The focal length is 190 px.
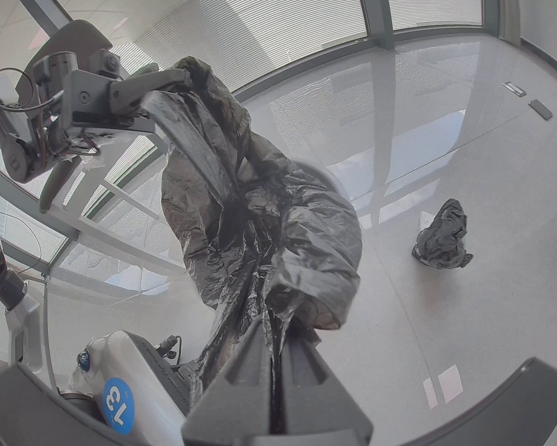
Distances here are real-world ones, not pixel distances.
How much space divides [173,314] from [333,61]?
4.612 feet

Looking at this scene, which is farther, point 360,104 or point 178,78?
point 360,104

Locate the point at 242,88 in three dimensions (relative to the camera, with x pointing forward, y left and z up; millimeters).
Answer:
(893, 200, 755)

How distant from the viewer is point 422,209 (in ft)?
1.208

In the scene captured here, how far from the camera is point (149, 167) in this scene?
1.020 m

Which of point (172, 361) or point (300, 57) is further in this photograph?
point (300, 57)

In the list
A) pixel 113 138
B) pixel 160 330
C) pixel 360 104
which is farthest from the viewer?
pixel 360 104

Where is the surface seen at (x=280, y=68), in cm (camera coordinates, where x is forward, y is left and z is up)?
(86.9, -1.8, 88.2)

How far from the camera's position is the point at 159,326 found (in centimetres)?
49.4

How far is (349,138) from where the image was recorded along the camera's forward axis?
0.543 m

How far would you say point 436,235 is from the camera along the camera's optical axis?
0.222 metres

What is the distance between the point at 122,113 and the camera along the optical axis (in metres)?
0.119

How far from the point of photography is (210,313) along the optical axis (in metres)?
0.461

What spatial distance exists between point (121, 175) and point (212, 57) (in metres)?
0.983

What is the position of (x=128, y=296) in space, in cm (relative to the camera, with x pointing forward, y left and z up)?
(60.4, 61.3, -30.8)

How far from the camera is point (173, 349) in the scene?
425mm

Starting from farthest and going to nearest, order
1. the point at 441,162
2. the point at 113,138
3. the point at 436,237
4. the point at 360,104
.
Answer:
the point at 360,104 → the point at 441,162 → the point at 436,237 → the point at 113,138

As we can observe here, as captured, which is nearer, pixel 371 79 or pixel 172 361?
pixel 172 361

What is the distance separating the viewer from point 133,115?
13.2cm

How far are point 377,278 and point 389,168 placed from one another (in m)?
0.292

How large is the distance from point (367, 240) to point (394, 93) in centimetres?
61.9

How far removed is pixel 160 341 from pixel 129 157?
1.135 m

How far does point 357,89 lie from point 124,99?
84.7 centimetres
